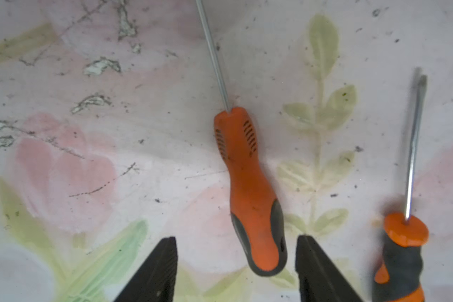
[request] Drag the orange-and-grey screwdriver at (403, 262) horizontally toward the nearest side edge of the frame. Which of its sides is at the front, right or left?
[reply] right
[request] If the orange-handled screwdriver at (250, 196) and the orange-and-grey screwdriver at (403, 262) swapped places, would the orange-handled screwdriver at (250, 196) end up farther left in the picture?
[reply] no
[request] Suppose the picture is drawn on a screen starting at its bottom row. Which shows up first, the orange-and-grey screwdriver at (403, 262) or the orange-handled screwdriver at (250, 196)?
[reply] the orange-and-grey screwdriver
